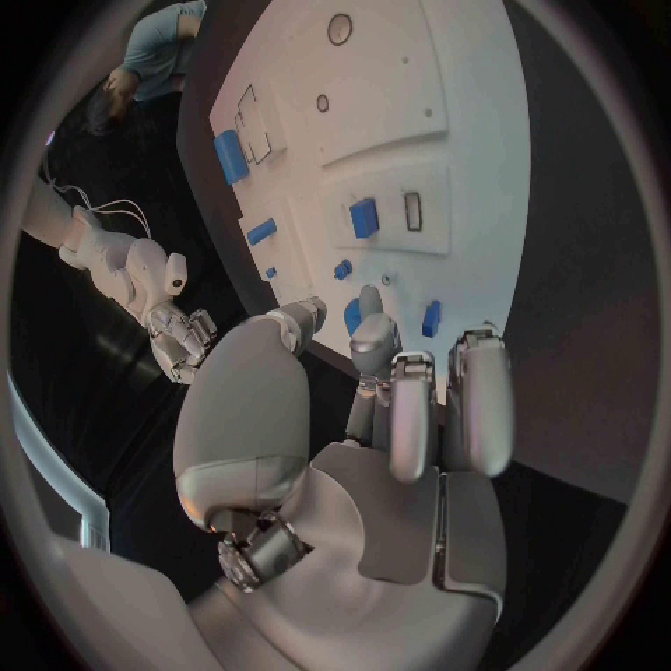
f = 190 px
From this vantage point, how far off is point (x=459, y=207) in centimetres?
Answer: 10.2 cm
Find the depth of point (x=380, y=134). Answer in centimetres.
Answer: 10.0 cm
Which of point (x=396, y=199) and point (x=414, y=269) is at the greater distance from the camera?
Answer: Point (x=414, y=269)
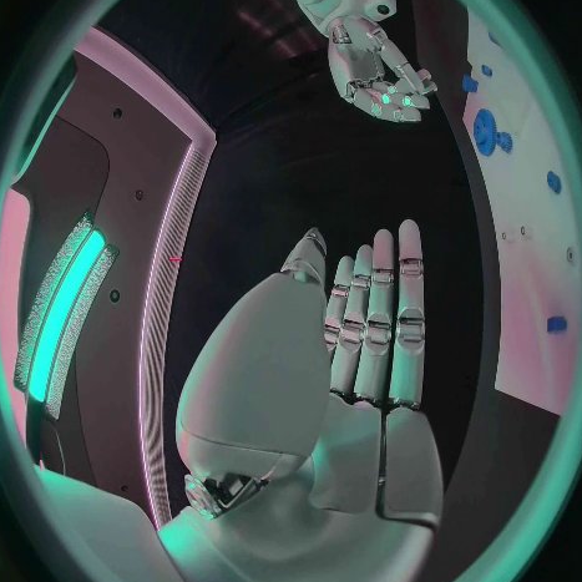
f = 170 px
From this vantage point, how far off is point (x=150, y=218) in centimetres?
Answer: 97.1 cm
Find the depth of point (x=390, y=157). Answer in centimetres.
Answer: 55.4 cm
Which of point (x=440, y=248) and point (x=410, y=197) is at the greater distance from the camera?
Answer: Point (x=410, y=197)
